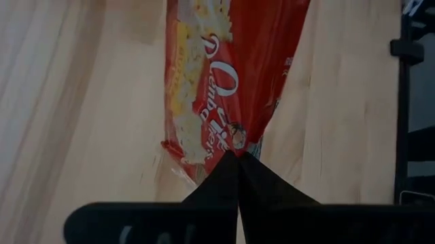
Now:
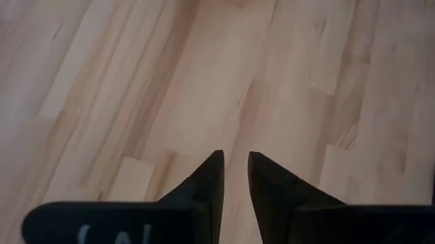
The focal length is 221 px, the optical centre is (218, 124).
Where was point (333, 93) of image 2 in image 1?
[270, 128]
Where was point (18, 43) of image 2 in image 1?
out of view
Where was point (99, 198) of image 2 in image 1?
out of view
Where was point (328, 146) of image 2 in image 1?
hidden
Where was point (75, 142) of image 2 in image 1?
out of view
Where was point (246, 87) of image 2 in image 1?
[163, 137]
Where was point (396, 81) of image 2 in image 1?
[345, 102]
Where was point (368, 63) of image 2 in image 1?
[310, 85]
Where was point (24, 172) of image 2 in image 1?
out of view
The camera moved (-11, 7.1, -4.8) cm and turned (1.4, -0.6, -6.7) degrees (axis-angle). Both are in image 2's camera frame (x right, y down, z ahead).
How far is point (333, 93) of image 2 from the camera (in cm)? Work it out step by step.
In image 1: (270, 128)
Lens distortion: small
With the camera's turn undone = (270, 128) rotated by (-1.4, 0.6, 6.7) degrees = (271, 140)
Parallax in x = 271 − 333 = -62 px
Pixels from centre = 271 − 218 = 53 px
Depth = (focal length × move right − pixels from centre × move ahead) ÷ parallax = (221 × (-11) − 53 × (-4.8)) ÷ (-62) = (-2431 − (-254.4)) ÷ (-62) = -2176.6 ÷ (-62) = 35.1 cm
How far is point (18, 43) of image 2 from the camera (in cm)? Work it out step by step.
In image 1: out of view, so can't triangulate
Depth ≈ 28.3 cm
